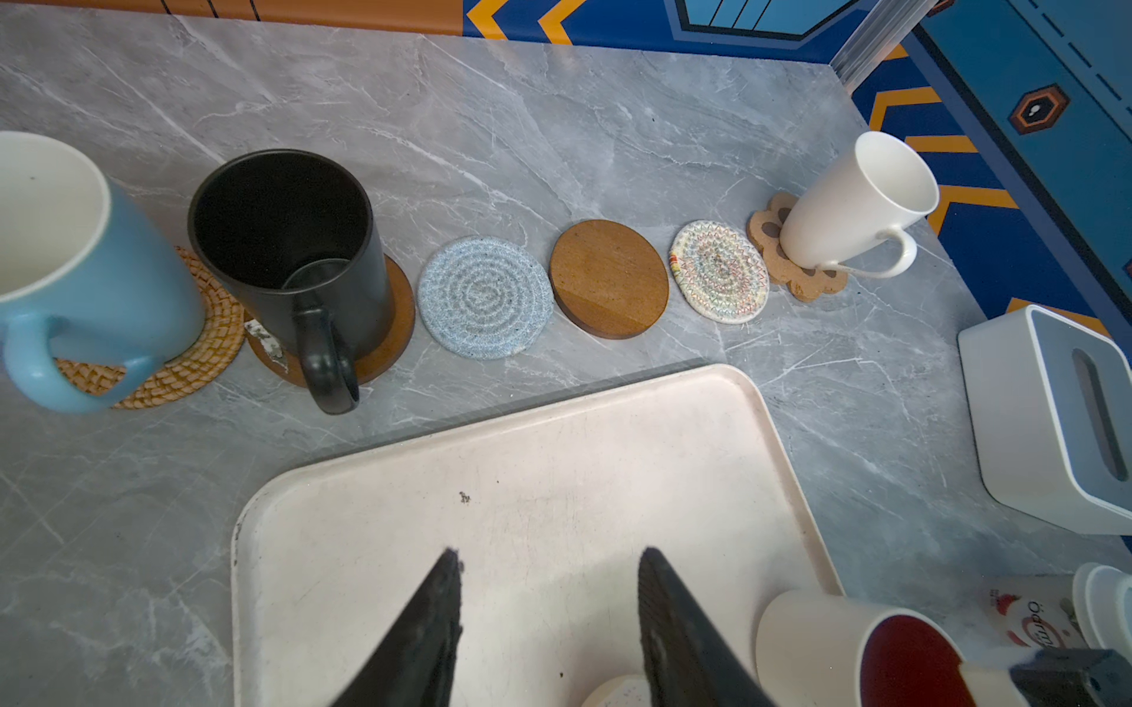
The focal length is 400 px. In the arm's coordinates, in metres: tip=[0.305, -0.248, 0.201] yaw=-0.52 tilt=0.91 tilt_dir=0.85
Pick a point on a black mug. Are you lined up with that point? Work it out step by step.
Black mug: at (285, 239)
Going straight down, the gripper lands at: (478, 550)
Error right in the image ≈ -0.136 m
Error up in the image ≈ 0.172 m
Image right, in the arm's axes = (cos(yaw), sin(yaw)) = (cos(-0.52), sin(-0.52)) = (0.868, -0.497)
Image up, in the arm's axes = (-sin(yaw), cos(yaw)) = (0.497, 0.868)
Move = error right × image right + error up × image up = -0.136 × (0.868, -0.497) + 0.172 × (0.497, 0.868) = (-0.033, 0.217) m
New position = tip + move = (0.305, -0.248) + (-0.033, 0.217) = (0.272, -0.031) m
Length of the move = √((-0.033)² + 0.217²) = 0.219 m
Lined up (within 0.02 m)? 0.219 ≥ 0.02, so no
